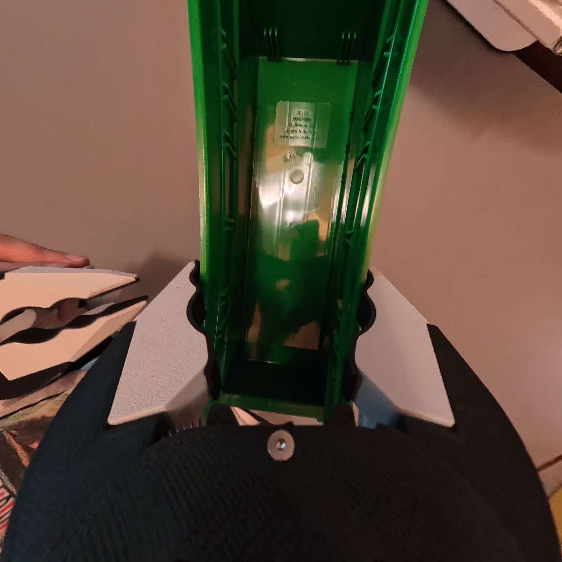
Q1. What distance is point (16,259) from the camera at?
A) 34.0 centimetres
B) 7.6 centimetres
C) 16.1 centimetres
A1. C

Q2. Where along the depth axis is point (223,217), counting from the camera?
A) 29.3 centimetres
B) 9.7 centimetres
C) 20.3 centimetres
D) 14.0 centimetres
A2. D

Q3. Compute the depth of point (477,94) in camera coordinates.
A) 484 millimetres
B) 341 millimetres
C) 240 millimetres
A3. C

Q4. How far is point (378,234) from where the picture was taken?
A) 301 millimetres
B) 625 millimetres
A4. A

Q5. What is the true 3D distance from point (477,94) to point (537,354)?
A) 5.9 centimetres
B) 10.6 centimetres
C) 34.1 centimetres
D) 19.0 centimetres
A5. C

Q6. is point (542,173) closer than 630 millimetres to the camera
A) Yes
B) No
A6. A

